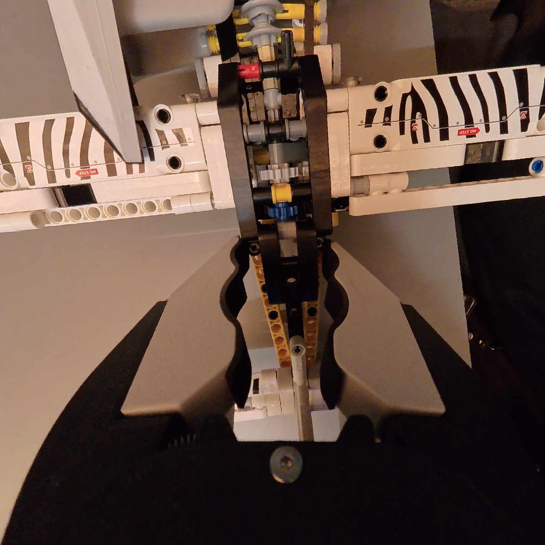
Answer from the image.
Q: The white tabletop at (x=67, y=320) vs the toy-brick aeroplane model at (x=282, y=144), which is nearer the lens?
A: toy-brick aeroplane model
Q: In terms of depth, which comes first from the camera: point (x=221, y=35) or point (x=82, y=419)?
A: point (x=82, y=419)
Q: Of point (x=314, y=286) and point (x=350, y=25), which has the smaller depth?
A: point (x=314, y=286)
